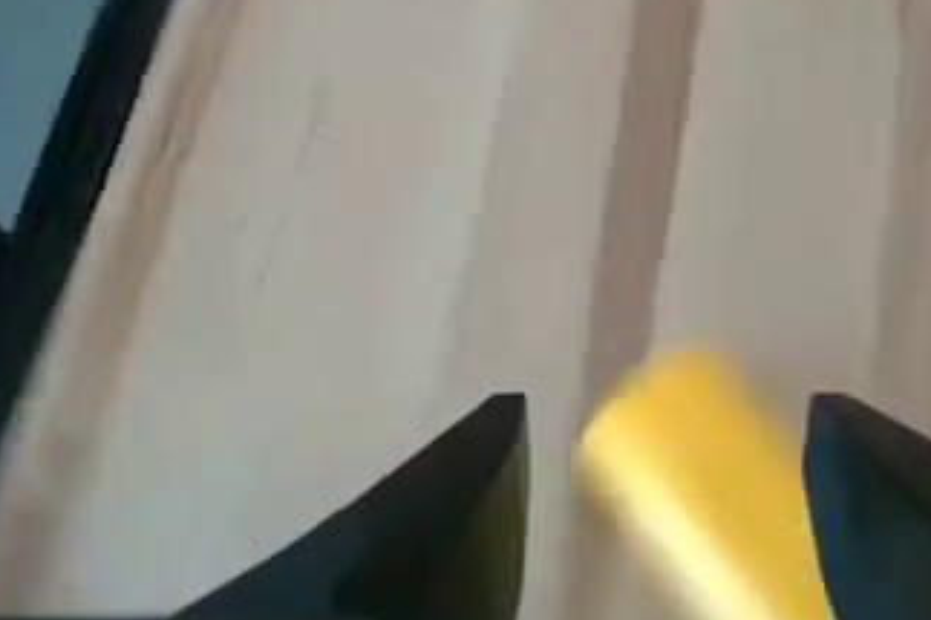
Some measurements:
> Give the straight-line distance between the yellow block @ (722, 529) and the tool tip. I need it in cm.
4.9
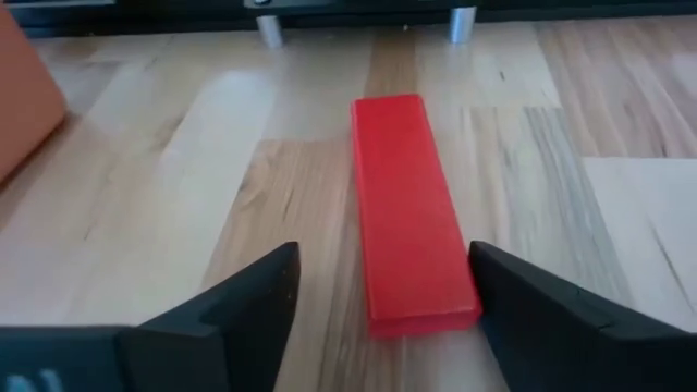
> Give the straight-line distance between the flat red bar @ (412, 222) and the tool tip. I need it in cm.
1.4
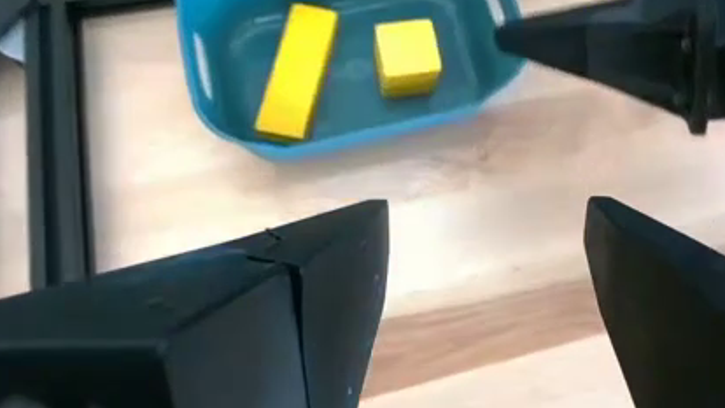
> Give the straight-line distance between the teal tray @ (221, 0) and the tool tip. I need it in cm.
23.8
